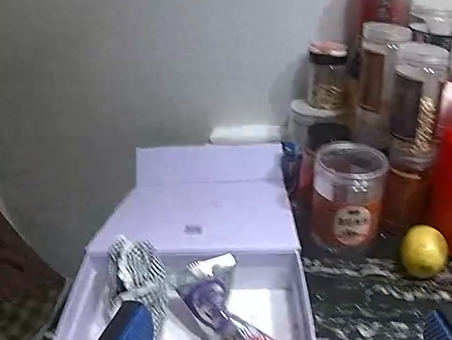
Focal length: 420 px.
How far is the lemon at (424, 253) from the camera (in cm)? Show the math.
Physical span ≈ 6.2 cm
Endpoints: (424, 224), (424, 279)
Span in the image = 279 − 224 = 55 px
Distance from the camera = focal length × physical span ÷ span in the image = 420 × 6.2 ÷ 55 = 47.3 cm
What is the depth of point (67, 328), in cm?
32.9
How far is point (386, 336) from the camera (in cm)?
39.7
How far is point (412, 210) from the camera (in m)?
0.508
